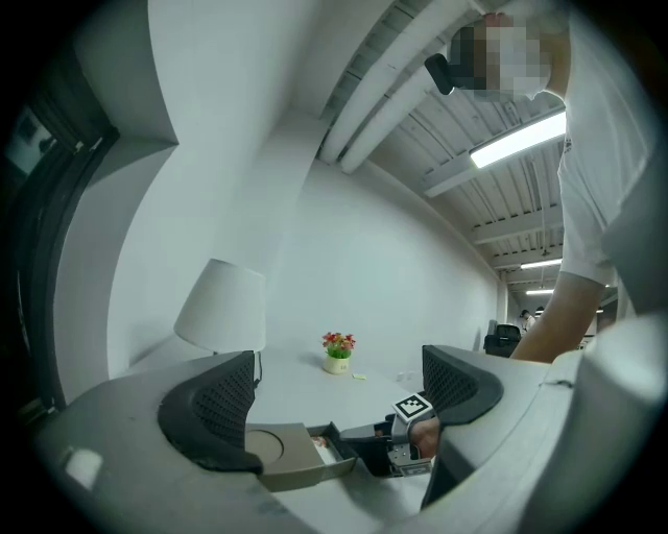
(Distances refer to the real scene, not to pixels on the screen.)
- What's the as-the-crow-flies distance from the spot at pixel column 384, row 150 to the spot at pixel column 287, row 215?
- Straight line: 1.520 metres.
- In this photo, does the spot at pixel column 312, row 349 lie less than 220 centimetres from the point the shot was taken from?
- yes
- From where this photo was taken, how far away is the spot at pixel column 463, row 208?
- It's roughly 1.976 metres from the lens.
